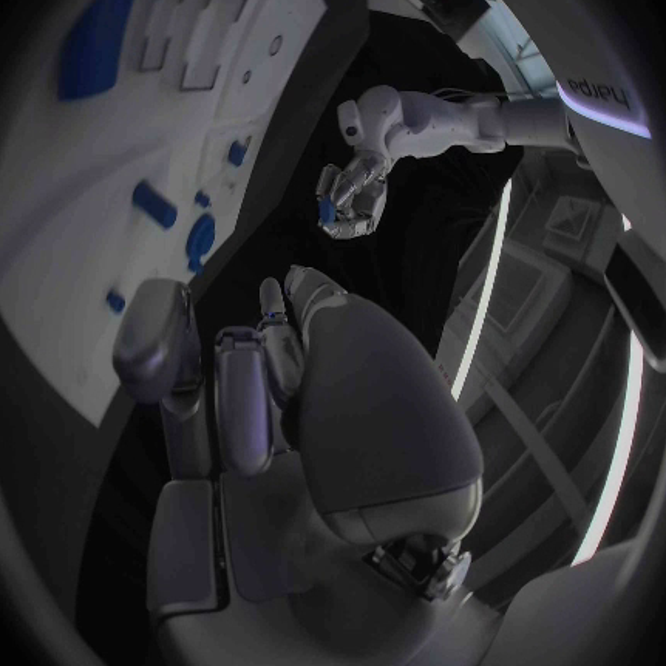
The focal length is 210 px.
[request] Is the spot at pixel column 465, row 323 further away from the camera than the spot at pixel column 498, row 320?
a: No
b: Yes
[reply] b
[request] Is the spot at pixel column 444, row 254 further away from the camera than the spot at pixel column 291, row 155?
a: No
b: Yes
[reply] b
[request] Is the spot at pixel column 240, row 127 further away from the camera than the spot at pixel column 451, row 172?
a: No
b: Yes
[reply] a
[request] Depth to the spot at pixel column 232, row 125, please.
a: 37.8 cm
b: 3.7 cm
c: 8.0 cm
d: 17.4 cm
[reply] d
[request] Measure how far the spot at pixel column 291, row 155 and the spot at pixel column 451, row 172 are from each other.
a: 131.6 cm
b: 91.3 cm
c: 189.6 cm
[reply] b
